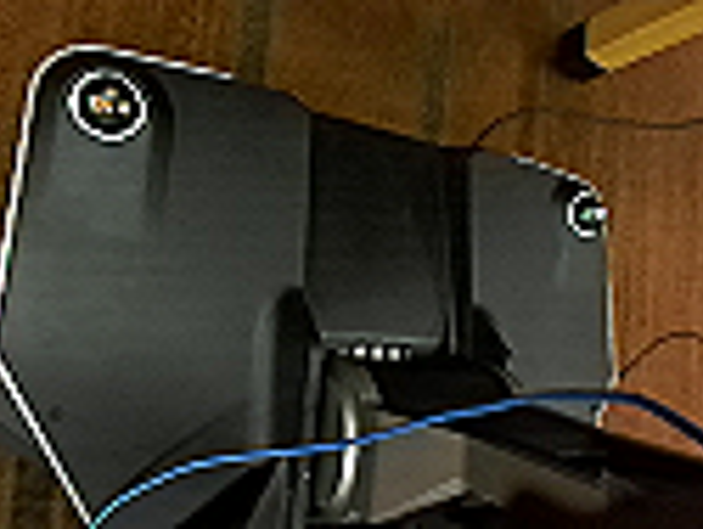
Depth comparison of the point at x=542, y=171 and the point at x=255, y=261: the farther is the point at x=542, y=171.
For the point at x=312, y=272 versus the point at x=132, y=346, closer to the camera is the point at x=132, y=346.
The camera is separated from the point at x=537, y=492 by 29 cm.
